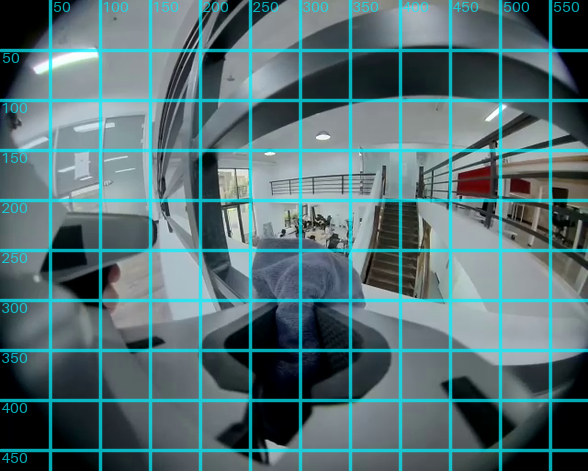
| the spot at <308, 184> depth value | 7.21 metres |
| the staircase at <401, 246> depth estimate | 3.50 metres |
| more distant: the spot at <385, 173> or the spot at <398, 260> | the spot at <385, 173> |
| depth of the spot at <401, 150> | 5.26 metres |
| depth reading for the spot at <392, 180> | 5.92 metres |
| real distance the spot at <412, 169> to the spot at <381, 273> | 5.70 metres |
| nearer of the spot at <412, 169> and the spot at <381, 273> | the spot at <381, 273> |
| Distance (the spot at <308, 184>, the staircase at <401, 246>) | 5.34 metres |
